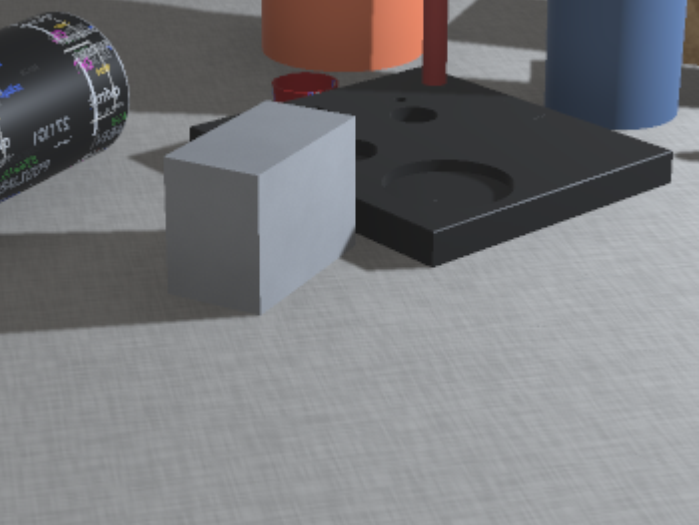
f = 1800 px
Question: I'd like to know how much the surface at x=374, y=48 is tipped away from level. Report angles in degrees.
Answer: 90 degrees

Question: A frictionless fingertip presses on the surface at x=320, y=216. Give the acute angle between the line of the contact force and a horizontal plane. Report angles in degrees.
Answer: 0 degrees

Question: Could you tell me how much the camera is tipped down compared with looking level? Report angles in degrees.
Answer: 24 degrees

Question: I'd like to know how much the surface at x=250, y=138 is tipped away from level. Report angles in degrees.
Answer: 0 degrees

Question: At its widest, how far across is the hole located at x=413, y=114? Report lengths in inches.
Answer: 0.9 in

